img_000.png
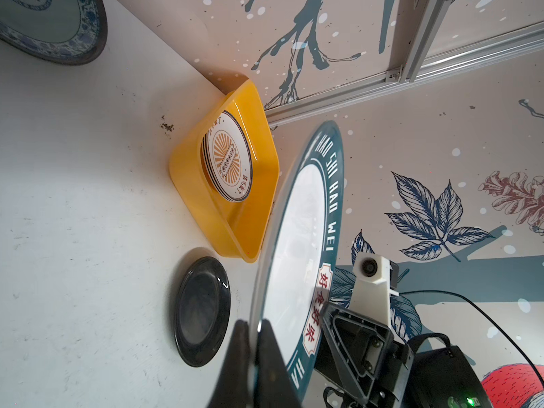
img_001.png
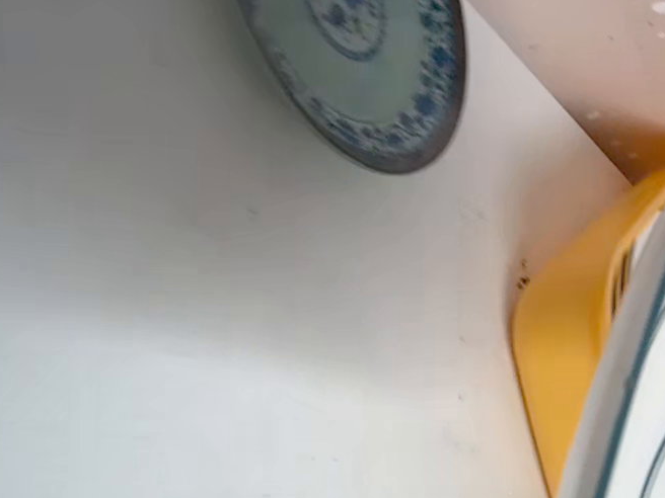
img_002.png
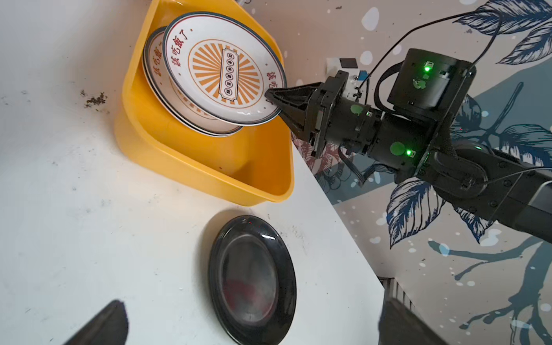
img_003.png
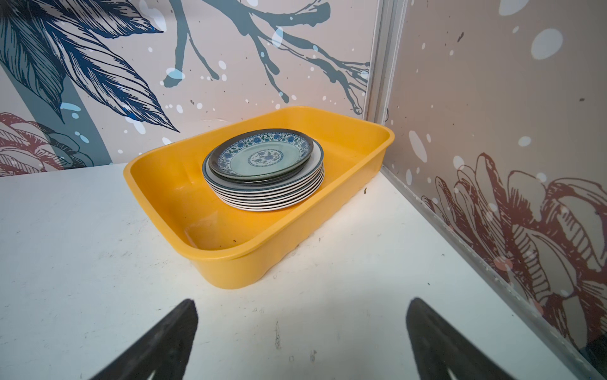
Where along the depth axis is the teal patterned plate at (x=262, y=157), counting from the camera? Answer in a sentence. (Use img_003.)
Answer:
The depth is 32.6 cm.
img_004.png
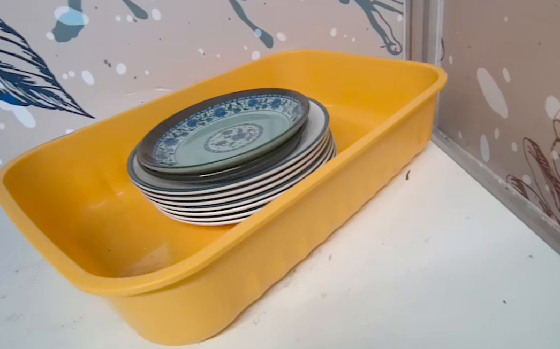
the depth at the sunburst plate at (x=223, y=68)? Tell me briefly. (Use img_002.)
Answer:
Maybe 36.1 cm.
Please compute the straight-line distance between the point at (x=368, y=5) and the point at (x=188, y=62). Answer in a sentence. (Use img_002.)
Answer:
They're about 34.2 cm apart.
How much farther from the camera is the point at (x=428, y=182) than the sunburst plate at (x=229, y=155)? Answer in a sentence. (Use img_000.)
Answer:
I'd say 8.5 cm.
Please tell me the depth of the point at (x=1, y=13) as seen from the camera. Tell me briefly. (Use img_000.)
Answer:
16.8 cm.
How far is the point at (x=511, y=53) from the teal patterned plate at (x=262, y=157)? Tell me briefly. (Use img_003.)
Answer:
Around 31.2 cm, point to point.
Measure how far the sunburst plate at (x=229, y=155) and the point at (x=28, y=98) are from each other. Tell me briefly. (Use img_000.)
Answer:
approx 32.8 cm
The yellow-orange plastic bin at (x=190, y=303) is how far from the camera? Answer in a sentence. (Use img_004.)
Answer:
It's roughly 19.6 cm from the lens.
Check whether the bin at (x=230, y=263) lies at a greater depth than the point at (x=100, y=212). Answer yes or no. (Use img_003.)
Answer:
no
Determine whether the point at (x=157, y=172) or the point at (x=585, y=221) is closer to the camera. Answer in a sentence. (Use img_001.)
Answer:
The point at (x=157, y=172) sits closer.
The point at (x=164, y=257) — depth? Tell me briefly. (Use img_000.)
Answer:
31.6 cm.
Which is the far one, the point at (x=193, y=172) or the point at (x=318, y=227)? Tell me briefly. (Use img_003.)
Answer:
The point at (x=193, y=172), I'd say.
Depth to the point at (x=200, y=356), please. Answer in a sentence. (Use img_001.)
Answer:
That's 24.8 cm.
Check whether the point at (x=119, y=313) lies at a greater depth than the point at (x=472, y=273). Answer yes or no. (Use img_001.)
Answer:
no
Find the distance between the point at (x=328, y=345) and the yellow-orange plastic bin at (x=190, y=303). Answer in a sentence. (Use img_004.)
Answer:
The distance is about 8.3 cm.
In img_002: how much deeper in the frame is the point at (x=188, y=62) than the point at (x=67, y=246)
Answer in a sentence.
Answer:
It's 11.2 cm deeper.
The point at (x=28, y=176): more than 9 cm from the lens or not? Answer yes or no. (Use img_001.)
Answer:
yes
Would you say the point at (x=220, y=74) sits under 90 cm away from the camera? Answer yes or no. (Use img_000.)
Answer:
yes
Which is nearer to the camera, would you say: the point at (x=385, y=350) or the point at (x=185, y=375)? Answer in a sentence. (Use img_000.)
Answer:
That would be the point at (x=385, y=350).
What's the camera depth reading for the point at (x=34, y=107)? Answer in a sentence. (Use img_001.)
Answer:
The point at (x=34, y=107) sits about 22.0 cm away.
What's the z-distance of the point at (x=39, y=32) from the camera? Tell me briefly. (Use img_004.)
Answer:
Around 46.3 cm.
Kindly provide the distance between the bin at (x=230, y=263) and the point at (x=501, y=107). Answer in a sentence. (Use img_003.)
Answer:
It comes to 32.5 cm.
